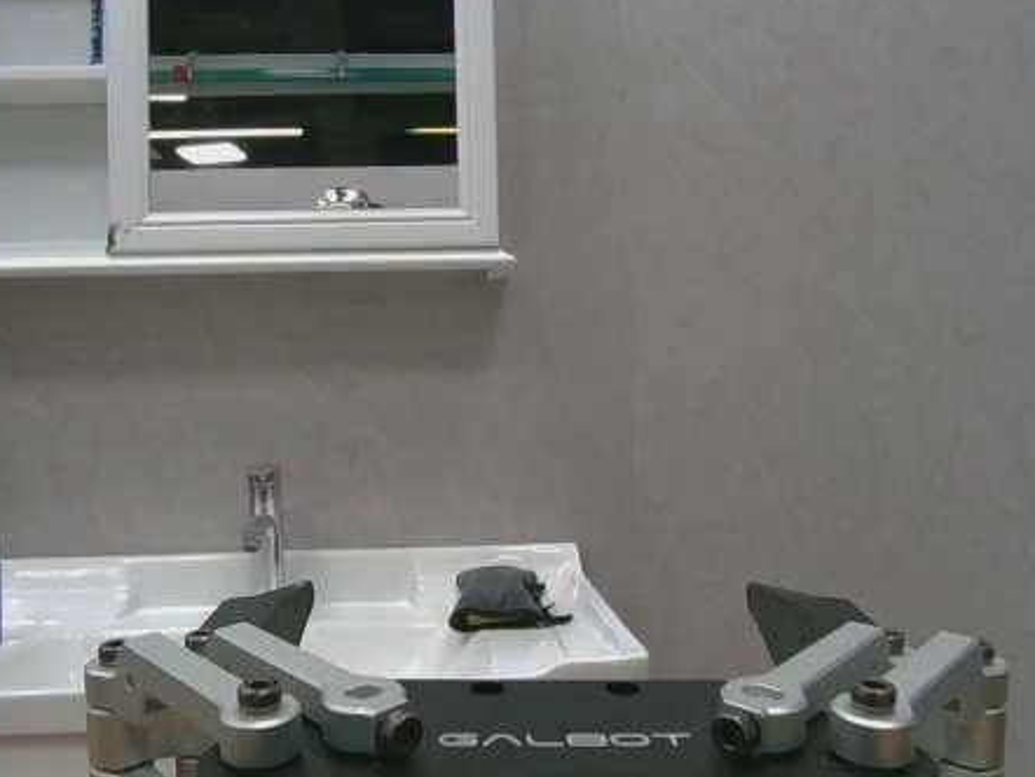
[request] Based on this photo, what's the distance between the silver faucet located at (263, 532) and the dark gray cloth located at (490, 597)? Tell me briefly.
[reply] Estimated: 28.9 cm.
